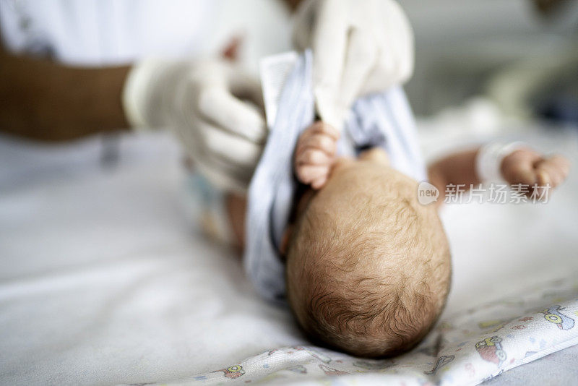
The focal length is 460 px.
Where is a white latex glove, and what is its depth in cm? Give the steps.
Location: (202, 114)
Endpoints: (136, 65), (259, 156)
Span in pixels = √((259 − 136)² + (156 − 65)²) = 153 px
Actual span ≈ 13.7 cm
Distance = focal length × actual span ÷ span in pixels = 460 × 13.7 ÷ 153 = 41.2 cm
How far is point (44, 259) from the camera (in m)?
0.452
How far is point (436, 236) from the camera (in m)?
0.325
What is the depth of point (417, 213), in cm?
32.3
